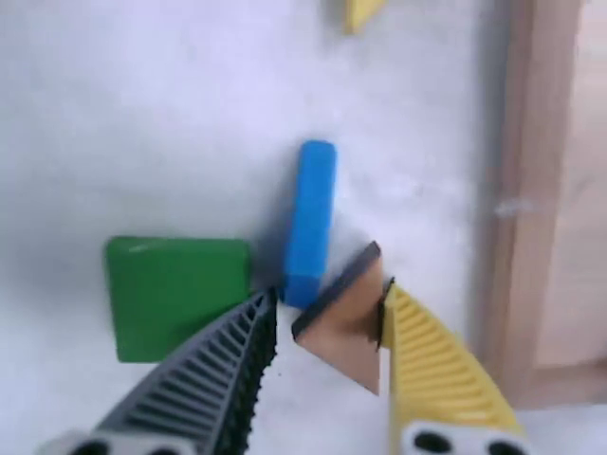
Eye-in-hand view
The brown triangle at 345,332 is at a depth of eleven centimetres.
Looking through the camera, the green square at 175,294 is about eleven centimetres away.
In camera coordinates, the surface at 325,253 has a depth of eleven centimetres.
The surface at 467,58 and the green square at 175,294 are nine centimetres apart.
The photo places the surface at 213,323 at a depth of ten centimetres.
